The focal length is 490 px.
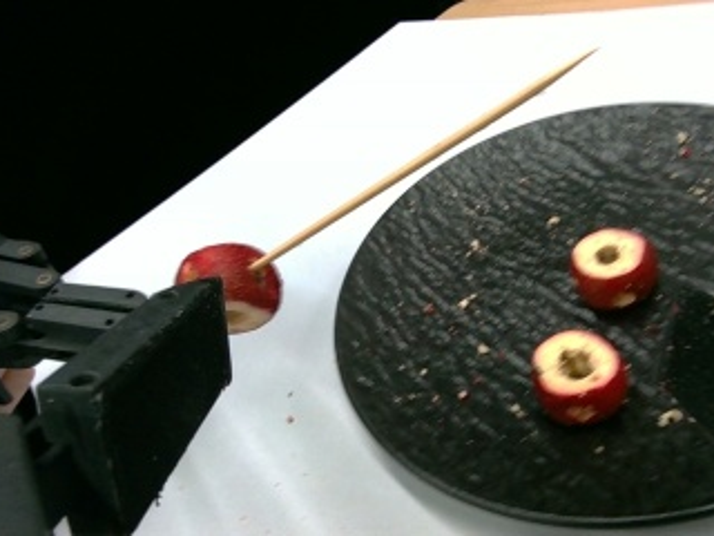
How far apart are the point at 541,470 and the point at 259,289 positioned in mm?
101

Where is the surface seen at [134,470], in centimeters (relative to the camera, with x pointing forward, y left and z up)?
(6.7, 2.9, -2.7)

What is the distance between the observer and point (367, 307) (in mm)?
229

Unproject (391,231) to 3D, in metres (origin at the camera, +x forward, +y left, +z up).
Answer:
(0.259, -0.019, 0.020)

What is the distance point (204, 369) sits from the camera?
0.09 m

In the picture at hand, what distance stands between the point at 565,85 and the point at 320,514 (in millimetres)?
299

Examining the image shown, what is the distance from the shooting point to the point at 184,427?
7.8cm

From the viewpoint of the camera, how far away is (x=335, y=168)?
0.39 metres

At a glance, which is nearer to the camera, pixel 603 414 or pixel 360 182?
pixel 603 414

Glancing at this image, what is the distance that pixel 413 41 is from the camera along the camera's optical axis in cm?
51.9

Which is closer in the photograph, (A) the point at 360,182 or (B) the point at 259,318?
(B) the point at 259,318

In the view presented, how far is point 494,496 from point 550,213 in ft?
0.45

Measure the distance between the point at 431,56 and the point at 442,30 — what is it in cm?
6.6

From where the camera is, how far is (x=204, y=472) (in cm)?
23.2

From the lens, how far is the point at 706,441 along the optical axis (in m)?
0.13

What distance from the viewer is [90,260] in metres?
0.50

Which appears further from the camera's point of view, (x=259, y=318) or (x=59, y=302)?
(x=59, y=302)

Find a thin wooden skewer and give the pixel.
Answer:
[420,161]
